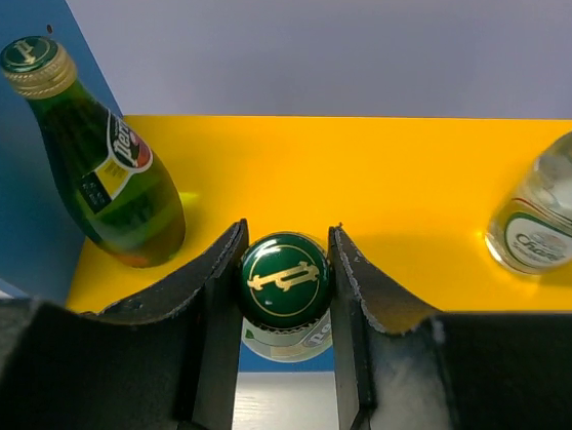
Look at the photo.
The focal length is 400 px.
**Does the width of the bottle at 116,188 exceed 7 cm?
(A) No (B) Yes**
(A)

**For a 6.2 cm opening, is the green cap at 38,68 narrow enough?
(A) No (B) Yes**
(B)

